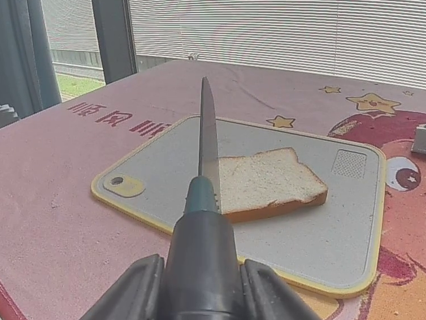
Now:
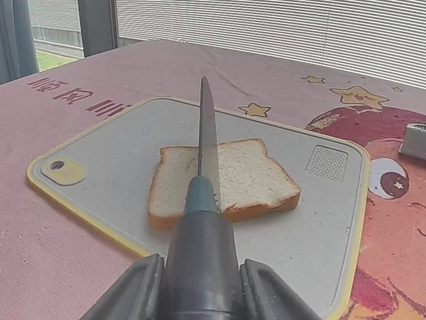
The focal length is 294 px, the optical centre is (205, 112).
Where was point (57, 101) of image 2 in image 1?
[100, 124]
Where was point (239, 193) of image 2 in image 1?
[277, 192]
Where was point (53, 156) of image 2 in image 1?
[112, 173]
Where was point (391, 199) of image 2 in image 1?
[406, 191]
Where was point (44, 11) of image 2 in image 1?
[61, 34]
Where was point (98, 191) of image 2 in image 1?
[159, 200]
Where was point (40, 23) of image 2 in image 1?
[58, 46]
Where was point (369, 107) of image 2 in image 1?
[383, 112]
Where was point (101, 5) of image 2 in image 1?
[118, 27]
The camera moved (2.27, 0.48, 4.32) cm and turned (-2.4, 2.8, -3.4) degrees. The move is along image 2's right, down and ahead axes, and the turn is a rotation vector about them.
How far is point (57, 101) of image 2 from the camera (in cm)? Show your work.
Same point in image 1: (100, 124)
Lens distortion: too large to triangulate
Depth ~ 36.4 cm
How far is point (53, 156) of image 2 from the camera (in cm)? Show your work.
Same point in image 1: (112, 173)
Lens distortion: too large to triangulate
Depth ~ 24.4 cm
